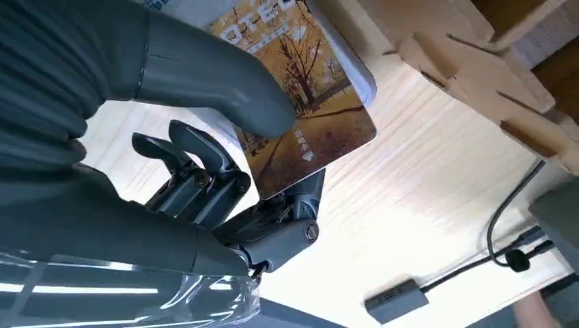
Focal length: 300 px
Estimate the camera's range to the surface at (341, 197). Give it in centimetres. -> That's 25.1 centimetres.
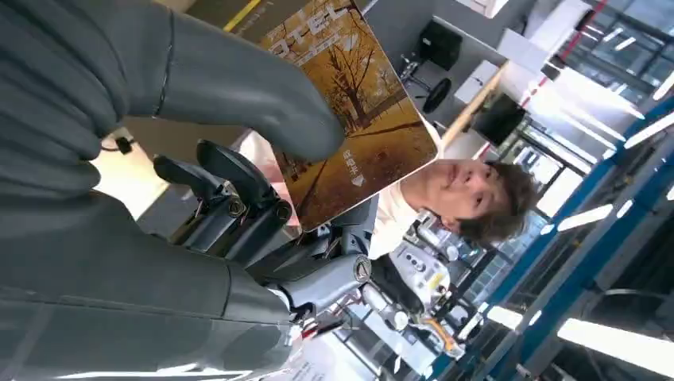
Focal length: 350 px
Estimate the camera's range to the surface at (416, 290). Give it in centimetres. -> That's 174.6 centimetres.
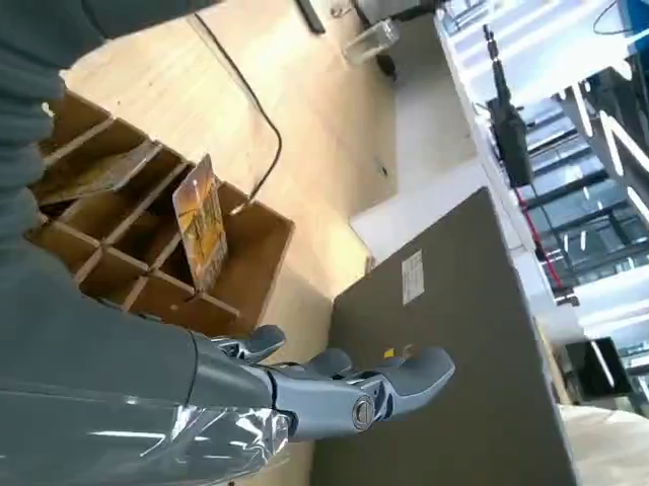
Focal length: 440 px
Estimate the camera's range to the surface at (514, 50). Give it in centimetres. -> That's 198.6 centimetres.
